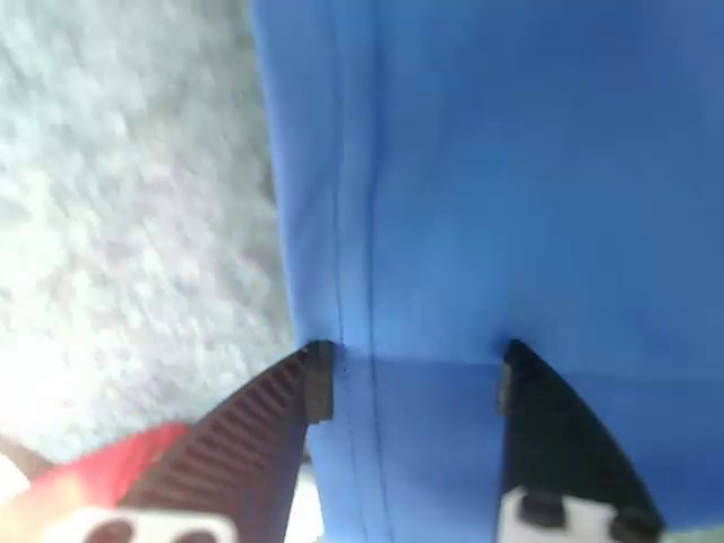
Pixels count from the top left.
Of the surface at (540,217) and the surface at (226,351), which sits deeper in the scene?
Answer:
the surface at (226,351)
How far into the scene is the surface at (570,112), counting from the camera, in inches?
Answer:
approx. 3.5 in
Along the viewing direction, how far away is the surface at (210,194), in inches?
Answer:
approx. 4.1 in
The surface at (551,137) — depth, in inches?
Answer:
approx. 3.6 in
